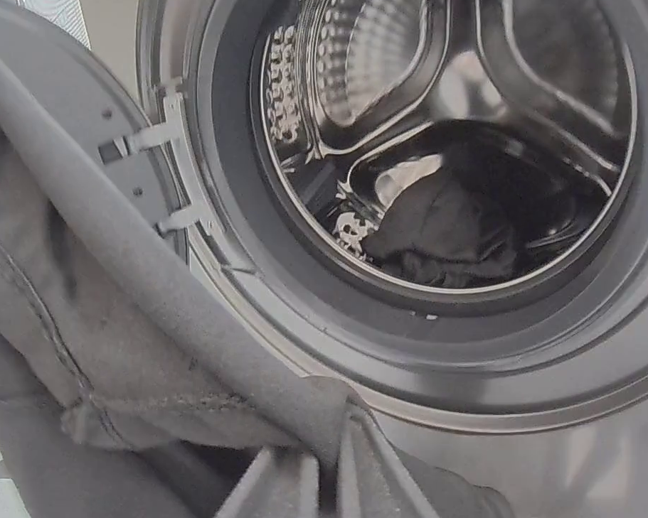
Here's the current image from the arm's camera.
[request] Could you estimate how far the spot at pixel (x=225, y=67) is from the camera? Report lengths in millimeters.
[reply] 249
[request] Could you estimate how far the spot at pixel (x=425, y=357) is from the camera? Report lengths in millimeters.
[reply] 277
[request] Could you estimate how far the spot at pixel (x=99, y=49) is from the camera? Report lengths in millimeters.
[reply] 293
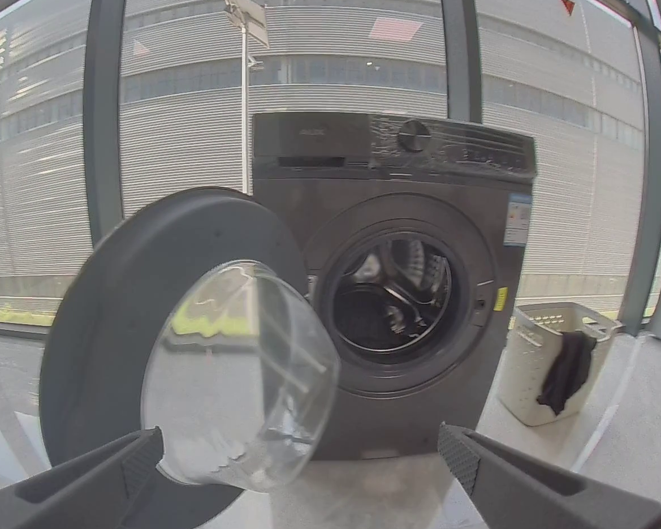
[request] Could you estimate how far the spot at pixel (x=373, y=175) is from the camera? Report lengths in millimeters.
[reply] 532
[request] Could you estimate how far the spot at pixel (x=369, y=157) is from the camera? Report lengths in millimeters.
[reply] 519
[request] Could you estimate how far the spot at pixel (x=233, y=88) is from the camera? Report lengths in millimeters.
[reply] 1050
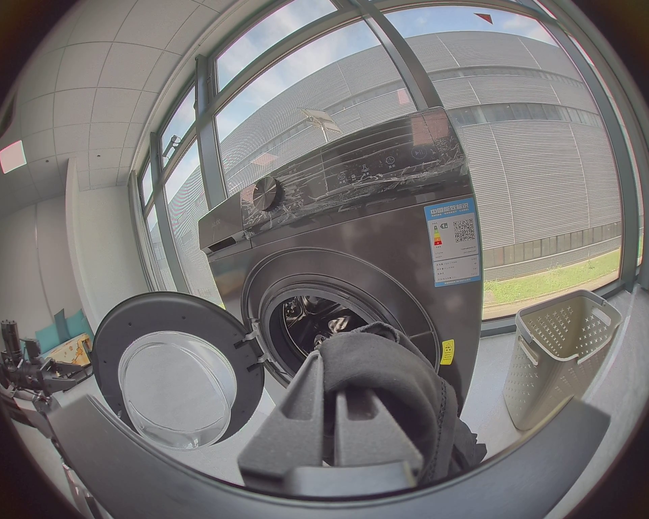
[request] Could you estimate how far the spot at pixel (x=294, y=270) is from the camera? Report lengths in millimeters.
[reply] 317
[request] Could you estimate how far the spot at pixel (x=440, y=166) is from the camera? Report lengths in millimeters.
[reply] 170
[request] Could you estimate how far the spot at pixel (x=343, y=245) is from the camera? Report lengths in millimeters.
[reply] 259
